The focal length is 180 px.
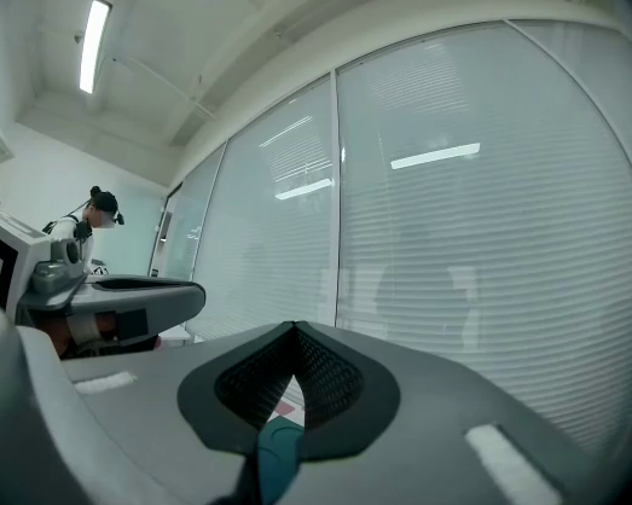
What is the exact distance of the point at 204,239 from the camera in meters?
1.109

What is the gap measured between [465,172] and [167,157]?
374.8cm

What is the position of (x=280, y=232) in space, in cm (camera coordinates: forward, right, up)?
(73.2, -14.3, 8.1)

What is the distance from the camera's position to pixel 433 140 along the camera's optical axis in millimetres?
461

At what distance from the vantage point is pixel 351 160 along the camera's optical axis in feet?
2.026

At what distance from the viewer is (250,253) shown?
812 millimetres

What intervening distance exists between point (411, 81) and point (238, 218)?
3.424 feet

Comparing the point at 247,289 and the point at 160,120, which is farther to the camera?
the point at 160,120

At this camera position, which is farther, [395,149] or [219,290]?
[219,290]

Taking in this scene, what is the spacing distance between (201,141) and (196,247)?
1.682 meters

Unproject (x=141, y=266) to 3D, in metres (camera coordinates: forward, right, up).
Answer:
(2.025, -2.527, -0.259)

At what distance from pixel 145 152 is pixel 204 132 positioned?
48.63 inches

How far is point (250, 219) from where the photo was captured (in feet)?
2.843

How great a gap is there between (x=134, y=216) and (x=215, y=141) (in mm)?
1827

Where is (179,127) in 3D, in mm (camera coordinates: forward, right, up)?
(2003, -2098, 1913)

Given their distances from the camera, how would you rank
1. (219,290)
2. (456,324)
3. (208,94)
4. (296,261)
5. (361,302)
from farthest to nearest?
1. (208,94)
2. (219,290)
3. (296,261)
4. (361,302)
5. (456,324)

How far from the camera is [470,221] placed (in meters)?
0.387

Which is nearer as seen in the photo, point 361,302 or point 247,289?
point 361,302

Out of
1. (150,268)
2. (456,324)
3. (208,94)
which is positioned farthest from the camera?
(150,268)

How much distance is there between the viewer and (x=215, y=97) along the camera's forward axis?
1762 mm

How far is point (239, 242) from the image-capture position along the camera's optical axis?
87.7 cm

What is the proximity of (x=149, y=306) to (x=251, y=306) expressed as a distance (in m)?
0.703

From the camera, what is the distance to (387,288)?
1.576 feet
